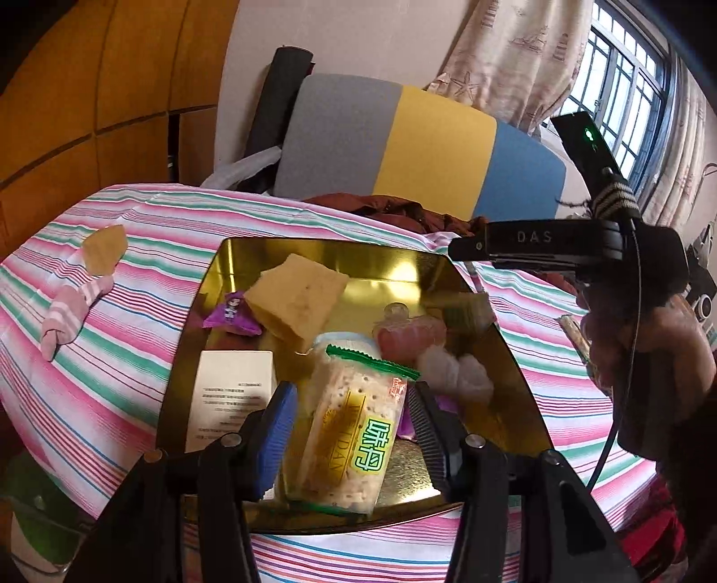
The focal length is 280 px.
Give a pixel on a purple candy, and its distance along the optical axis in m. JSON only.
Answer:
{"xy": [231, 314], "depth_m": 0.217}

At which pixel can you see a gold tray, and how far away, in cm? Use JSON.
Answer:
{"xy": [313, 247], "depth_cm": 30.4}

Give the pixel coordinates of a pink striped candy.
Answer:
[72,314]

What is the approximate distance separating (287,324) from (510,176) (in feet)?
3.32

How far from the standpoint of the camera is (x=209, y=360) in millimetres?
151

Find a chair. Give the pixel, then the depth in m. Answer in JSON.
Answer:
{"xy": [403, 148], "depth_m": 0.800}

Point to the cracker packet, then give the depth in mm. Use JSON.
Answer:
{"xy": [353, 440], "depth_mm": 139}

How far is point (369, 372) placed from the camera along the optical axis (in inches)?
6.32

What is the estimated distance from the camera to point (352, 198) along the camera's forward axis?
0.69m

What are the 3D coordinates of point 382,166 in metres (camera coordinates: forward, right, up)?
(0.847, 0.099, 0.500)

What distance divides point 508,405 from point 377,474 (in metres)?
0.15

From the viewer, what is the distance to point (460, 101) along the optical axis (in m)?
0.79

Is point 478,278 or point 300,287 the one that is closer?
point 300,287

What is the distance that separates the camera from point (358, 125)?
0.78m

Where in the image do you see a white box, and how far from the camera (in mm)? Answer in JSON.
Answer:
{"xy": [233, 395], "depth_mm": 138}

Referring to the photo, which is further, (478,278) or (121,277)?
(478,278)

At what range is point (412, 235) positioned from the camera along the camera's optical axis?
47.9 cm

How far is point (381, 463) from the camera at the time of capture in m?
0.14

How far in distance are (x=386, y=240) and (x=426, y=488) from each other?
366 millimetres

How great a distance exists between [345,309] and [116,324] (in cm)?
25.7

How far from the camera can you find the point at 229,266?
28.9 centimetres

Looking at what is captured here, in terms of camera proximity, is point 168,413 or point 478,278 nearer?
point 168,413

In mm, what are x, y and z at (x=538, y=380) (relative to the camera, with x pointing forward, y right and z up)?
(282, 233, -85)
